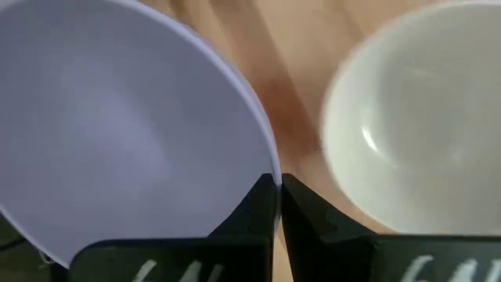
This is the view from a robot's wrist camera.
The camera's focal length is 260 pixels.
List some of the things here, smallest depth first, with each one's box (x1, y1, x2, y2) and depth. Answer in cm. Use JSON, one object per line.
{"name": "white bowl", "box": [0, 0, 281, 267], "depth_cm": 13.7}
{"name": "white bowl", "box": [322, 1, 501, 234], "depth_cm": 22.9}

